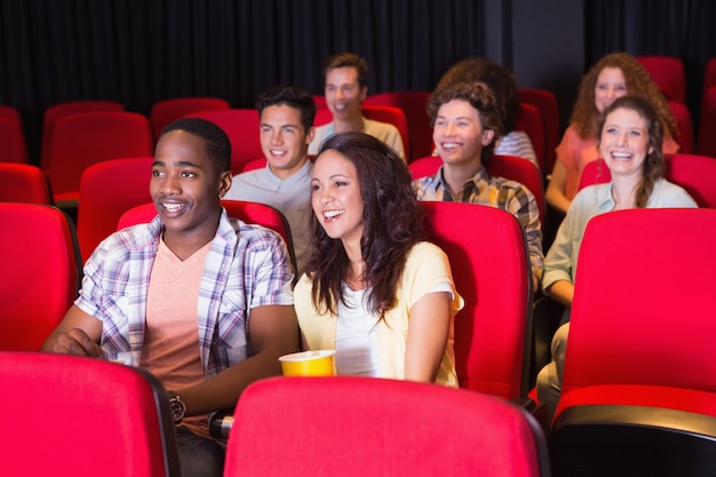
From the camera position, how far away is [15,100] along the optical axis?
647cm

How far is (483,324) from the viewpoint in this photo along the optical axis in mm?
2463

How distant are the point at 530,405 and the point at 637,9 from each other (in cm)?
545

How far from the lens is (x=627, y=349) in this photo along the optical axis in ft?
7.86

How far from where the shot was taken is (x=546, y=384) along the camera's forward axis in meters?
2.74

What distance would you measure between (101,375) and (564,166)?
3364mm

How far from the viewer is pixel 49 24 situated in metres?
6.46

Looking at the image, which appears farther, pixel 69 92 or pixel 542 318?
pixel 69 92

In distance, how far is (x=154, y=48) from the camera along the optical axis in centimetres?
672

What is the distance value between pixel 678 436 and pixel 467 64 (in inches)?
123

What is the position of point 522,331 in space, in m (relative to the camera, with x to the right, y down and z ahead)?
(0.38, 0.22, 2.42)

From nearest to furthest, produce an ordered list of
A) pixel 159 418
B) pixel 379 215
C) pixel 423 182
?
pixel 159 418 < pixel 379 215 < pixel 423 182

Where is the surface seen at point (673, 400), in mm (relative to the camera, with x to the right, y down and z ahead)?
(664, 342, 2188)

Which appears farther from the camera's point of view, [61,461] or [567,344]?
[567,344]

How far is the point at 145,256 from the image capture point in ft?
8.05

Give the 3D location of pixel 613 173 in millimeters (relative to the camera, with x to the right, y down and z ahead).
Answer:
(808, -206, 3281)

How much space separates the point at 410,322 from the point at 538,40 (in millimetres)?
4810

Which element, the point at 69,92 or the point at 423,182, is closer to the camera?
the point at 423,182

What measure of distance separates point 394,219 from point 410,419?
108 centimetres

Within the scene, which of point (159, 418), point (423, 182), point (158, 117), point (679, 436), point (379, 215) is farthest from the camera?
point (158, 117)

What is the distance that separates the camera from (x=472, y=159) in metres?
3.36

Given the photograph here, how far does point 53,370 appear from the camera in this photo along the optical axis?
1.44m

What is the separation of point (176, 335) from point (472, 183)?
49.0 inches
